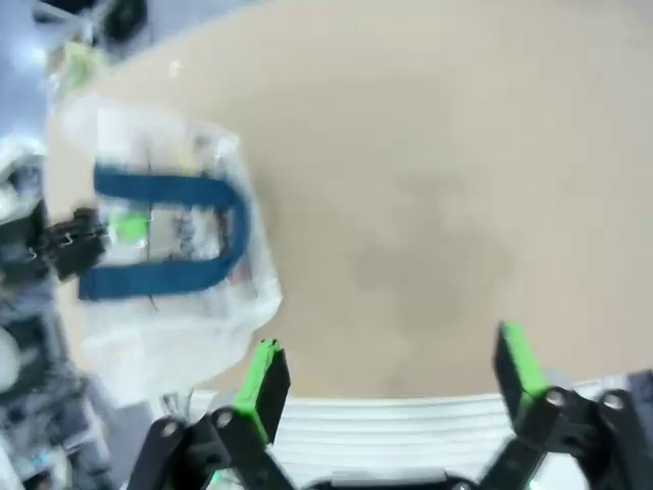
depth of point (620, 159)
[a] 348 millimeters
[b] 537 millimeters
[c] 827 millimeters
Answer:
[a]
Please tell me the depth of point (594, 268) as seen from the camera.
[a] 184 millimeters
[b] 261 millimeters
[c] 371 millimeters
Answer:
[c]
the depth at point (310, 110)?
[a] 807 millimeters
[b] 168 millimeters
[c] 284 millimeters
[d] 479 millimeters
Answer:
[d]
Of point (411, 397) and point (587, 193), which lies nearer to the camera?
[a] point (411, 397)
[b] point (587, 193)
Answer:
[b]
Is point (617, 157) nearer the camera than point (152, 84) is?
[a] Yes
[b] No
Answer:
[a]
